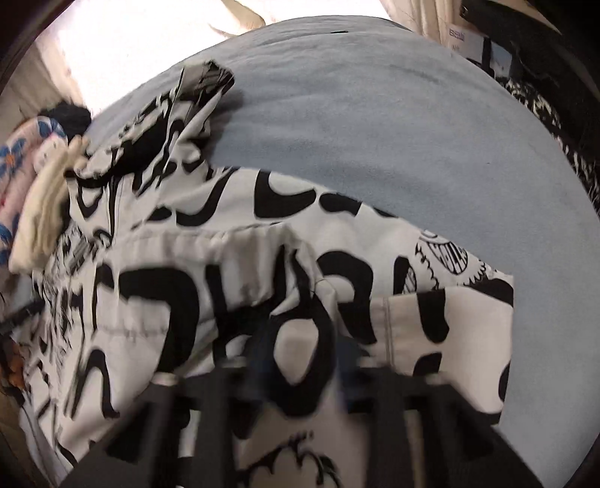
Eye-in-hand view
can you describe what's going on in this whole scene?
a black and white patterned piece of clothing is spread out on a plain grey-blue surface that looks like a bed. there's a bright area with pale curtains at the back, and some flowery and cream-colored fabric piled on the left. the dark fingers of a gripper show up blurry at the bottom.
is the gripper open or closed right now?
it looks open
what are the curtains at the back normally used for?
they're used to block light and give some privacy.
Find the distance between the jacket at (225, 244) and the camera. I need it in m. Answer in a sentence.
I'd say 0.109 m.
